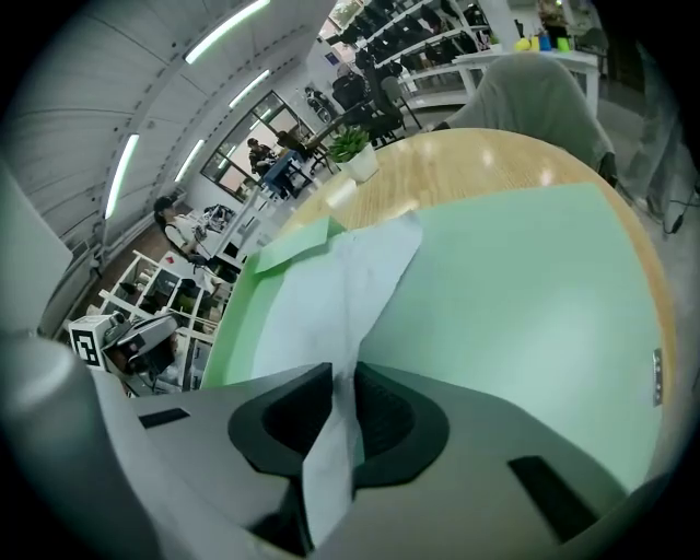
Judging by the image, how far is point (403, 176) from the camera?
206mm

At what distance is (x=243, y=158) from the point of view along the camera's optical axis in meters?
3.915

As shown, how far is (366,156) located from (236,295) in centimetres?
33.1

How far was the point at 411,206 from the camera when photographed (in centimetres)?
17.2

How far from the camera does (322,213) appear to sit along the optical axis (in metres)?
0.299

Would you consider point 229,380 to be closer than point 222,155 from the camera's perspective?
Yes

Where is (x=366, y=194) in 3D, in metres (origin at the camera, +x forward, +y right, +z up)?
(0.238, 0.029, 0.138)

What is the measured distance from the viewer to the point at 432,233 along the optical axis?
0.137m

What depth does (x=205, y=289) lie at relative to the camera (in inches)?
92.79

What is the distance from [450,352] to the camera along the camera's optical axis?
0.094m

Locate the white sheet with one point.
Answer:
[351,286]

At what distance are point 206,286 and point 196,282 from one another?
207 mm

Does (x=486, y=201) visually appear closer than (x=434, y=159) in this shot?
Yes

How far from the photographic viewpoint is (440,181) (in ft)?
0.533

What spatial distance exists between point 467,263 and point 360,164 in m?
0.224

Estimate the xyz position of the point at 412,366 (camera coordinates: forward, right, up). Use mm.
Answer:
(103, 45, -58)

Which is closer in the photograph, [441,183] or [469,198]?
[469,198]

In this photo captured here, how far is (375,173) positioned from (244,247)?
1.498 m
